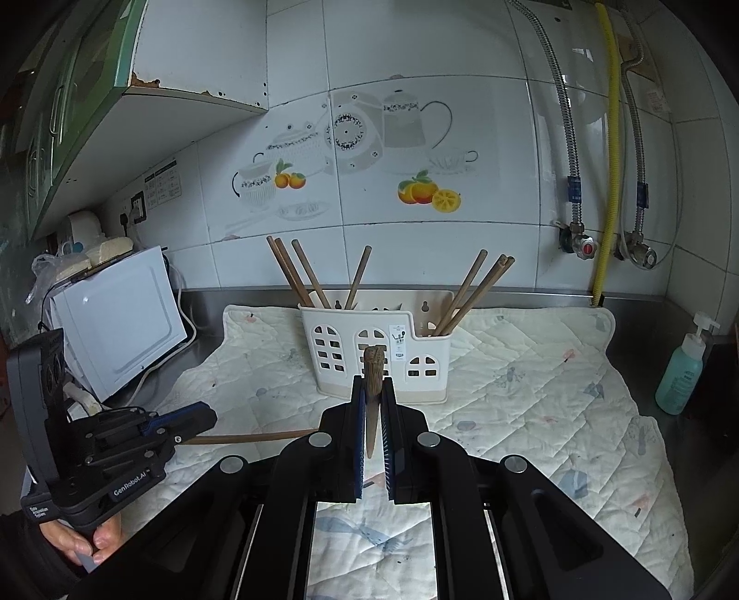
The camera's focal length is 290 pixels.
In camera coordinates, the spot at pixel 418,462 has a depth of 75 millimeters.
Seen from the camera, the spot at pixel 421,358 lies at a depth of 346 millimeters.
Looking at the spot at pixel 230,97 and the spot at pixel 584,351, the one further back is the spot at pixel 584,351.
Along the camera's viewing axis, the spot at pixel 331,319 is 348 millimeters out.
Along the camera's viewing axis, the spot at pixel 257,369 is 484 millimeters out.
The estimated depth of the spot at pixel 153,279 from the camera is 501 millimeters.
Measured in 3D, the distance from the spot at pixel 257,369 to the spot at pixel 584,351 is 597 millimeters.
